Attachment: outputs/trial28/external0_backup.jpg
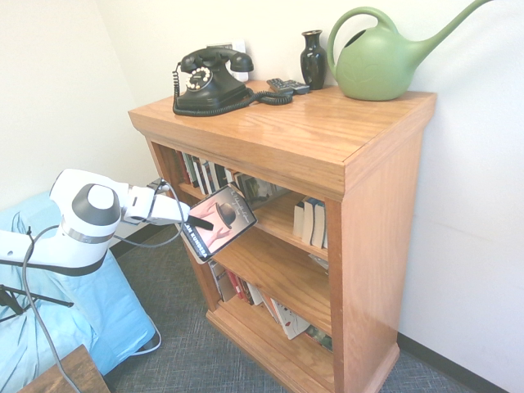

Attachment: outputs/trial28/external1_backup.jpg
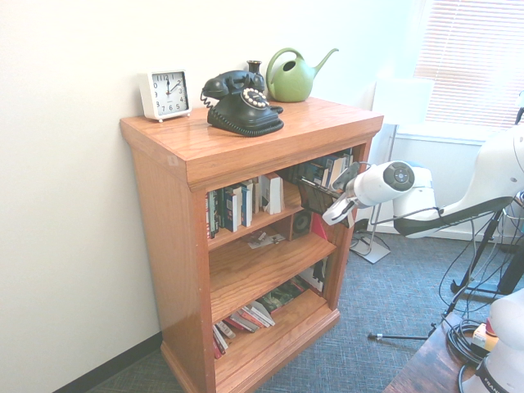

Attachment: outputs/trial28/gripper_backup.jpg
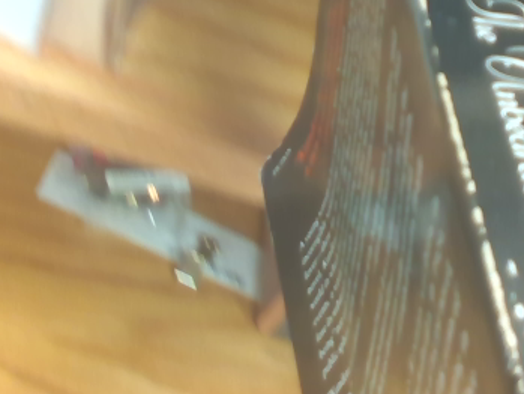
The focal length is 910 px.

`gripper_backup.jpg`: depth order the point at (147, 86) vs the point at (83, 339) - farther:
point at (83, 339)
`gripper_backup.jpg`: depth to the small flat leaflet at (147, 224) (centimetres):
61.0
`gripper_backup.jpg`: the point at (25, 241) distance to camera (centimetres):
57.9
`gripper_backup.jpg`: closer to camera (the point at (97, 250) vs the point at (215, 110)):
point at (215, 110)
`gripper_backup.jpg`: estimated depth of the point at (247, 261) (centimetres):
63.3
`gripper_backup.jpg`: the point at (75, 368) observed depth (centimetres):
55.2
